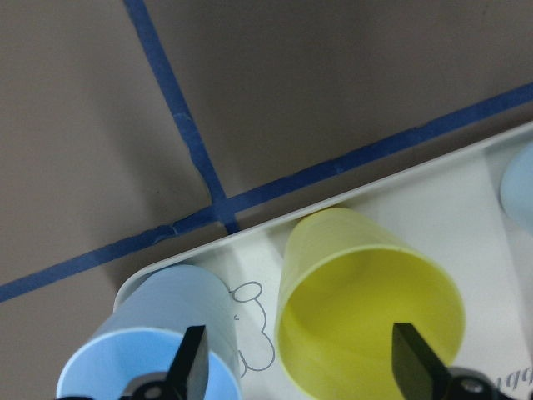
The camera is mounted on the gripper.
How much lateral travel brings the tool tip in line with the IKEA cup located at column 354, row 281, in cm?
3.8 cm right.
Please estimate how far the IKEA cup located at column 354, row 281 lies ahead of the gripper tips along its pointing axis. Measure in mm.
Roughly 68 mm.
